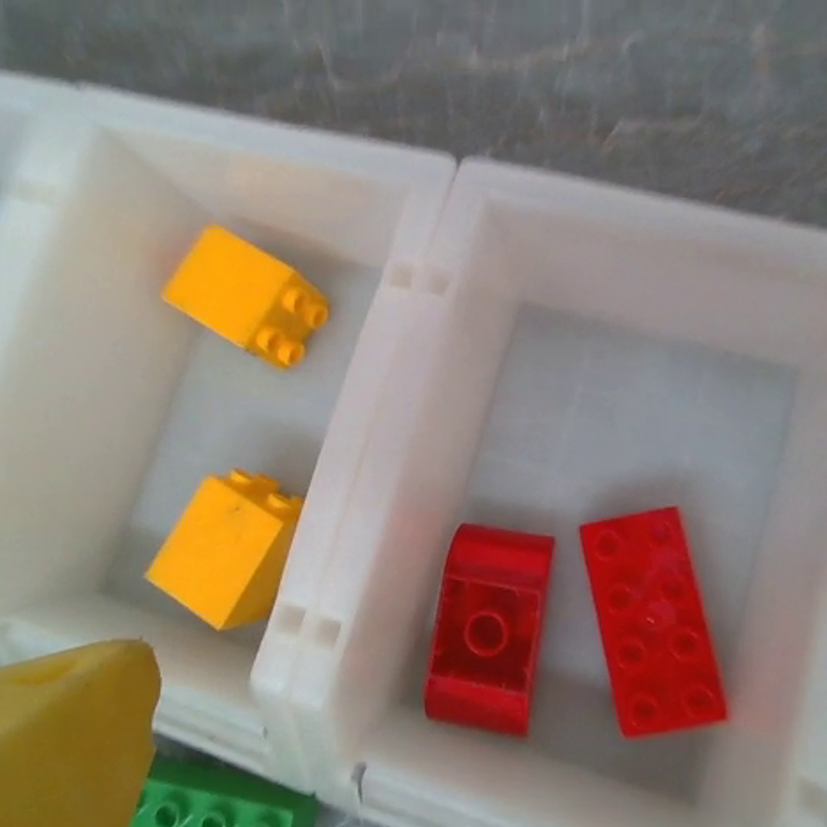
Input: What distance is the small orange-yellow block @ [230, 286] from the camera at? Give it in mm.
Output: around 232 millimeters
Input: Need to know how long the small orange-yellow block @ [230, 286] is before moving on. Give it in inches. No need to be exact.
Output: around 2 inches
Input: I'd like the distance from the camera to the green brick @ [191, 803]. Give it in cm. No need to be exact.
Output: around 22 centimeters
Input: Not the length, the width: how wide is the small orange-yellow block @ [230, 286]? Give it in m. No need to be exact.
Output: around 0.03 meters
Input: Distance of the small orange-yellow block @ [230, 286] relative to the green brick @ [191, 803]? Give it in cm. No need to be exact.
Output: around 17 centimeters
